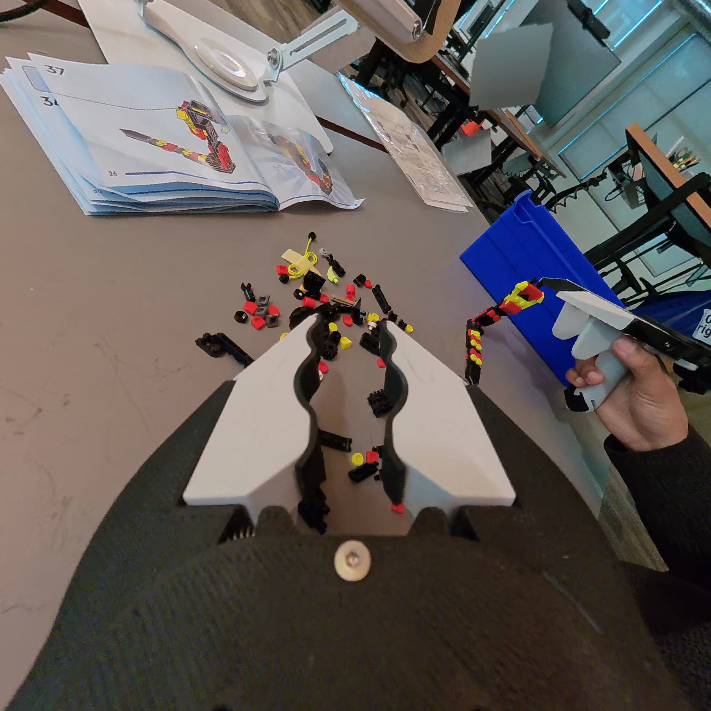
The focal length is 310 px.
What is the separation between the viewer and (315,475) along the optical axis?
72 mm

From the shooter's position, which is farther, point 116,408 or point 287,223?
point 287,223

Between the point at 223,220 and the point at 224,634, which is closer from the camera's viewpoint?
the point at 224,634

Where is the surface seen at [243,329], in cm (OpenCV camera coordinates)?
(-7.1, -1.7, 19.4)

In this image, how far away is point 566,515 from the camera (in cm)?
6.1

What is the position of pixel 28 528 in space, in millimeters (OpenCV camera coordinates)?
(-114, 60, 108)

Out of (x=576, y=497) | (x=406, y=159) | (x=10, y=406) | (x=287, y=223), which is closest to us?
(x=576, y=497)

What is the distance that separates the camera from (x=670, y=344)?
0.272 meters

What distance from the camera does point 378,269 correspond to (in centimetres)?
32.0

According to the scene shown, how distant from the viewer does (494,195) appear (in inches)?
161.46

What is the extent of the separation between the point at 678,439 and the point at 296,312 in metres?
0.413

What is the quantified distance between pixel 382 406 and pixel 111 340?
162mm

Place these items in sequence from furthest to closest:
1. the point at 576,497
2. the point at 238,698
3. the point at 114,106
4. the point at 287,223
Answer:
the point at 287,223 > the point at 114,106 > the point at 576,497 > the point at 238,698

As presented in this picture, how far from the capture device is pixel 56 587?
106 mm

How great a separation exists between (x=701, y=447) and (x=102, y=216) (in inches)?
22.02

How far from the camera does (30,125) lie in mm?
173

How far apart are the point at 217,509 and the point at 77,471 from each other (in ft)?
0.335

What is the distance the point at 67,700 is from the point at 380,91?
3.359m

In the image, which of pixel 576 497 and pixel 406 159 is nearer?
pixel 576 497

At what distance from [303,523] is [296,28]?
3.879 meters

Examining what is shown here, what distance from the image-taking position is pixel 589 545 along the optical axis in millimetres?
56

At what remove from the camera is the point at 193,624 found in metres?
0.044

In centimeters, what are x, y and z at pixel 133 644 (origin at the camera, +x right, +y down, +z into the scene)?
(-3.0, 3.9, 4.2)
